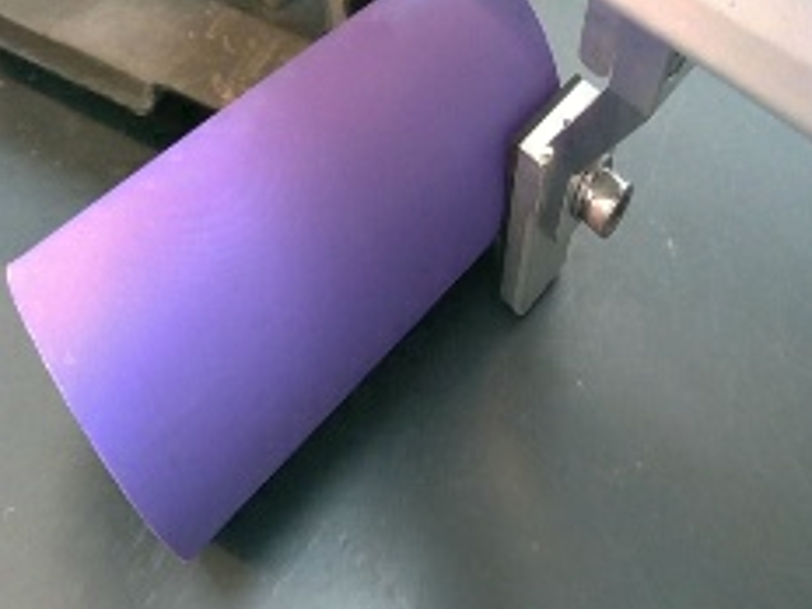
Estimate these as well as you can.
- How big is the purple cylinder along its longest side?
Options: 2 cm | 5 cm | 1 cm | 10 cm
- 10 cm
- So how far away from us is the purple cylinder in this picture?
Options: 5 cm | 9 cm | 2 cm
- 9 cm
